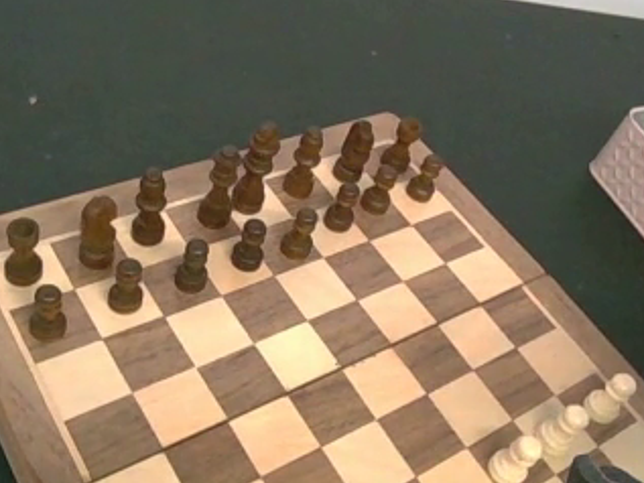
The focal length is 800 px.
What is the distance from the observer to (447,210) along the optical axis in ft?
1.511

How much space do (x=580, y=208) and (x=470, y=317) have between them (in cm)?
16.6

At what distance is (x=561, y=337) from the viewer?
1.375ft

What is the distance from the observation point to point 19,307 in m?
0.345

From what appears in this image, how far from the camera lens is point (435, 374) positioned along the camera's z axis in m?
0.382

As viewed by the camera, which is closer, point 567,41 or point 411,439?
point 411,439

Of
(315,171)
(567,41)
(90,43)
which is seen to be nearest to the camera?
(315,171)

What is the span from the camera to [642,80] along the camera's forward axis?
2.195 feet

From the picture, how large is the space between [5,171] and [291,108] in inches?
7.39

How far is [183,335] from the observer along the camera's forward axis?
35.8 cm

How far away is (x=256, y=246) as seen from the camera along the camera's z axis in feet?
1.275

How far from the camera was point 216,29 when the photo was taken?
56.0 cm

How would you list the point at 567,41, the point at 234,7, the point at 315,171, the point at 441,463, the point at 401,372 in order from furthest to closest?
the point at 567,41, the point at 234,7, the point at 315,171, the point at 401,372, the point at 441,463

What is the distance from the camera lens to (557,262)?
49.3 cm

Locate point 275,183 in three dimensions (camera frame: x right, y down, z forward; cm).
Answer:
(-2.6, -3.2, 43.9)

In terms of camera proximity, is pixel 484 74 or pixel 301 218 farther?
pixel 484 74

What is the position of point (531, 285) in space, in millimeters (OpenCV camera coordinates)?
(112, 24, 438)

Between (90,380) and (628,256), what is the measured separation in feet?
1.138

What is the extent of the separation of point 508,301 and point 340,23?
11.08 inches

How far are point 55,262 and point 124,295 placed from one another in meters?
0.041

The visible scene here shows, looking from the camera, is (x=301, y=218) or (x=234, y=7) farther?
(x=234, y=7)

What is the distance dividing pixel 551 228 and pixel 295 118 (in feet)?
0.582

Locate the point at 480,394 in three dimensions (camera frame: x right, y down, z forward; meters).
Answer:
(0.074, 0.072, 0.382)
